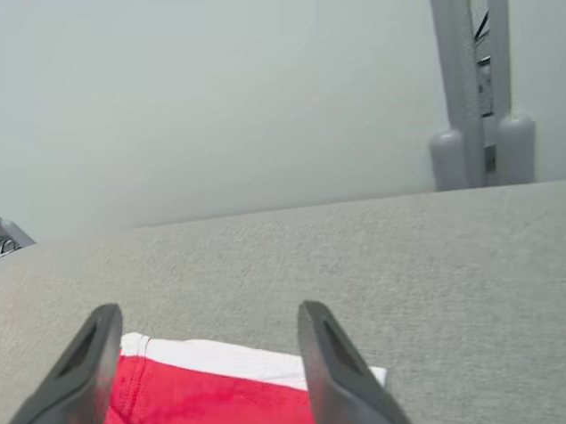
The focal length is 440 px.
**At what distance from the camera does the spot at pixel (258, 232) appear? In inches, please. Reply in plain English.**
About 15.3 inches from the camera.

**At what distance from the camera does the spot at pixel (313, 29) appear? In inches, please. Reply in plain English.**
About 20.4 inches from the camera.

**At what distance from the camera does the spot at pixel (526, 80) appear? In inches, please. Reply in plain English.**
About 20.6 inches from the camera.

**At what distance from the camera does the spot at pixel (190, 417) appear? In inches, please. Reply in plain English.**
About 8.6 inches from the camera.

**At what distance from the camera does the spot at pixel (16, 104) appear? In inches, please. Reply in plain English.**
About 27.0 inches from the camera.

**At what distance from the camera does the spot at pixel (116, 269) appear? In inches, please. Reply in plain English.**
About 16.9 inches from the camera.

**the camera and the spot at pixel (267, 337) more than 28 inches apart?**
no

